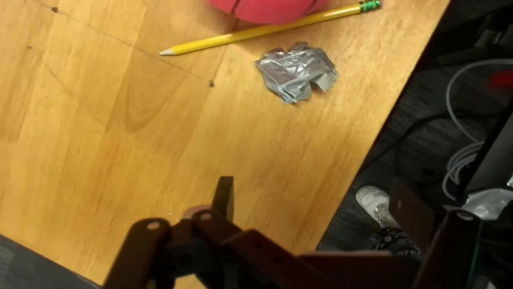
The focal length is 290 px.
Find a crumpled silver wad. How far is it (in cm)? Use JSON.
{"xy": [296, 72], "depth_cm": 22.4}
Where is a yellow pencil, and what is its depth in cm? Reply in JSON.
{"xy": [221, 38], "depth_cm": 24.5}
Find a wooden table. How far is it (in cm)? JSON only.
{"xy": [160, 161], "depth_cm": 27.2}
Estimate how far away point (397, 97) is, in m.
0.238
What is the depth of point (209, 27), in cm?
24.9
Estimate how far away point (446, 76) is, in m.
1.060
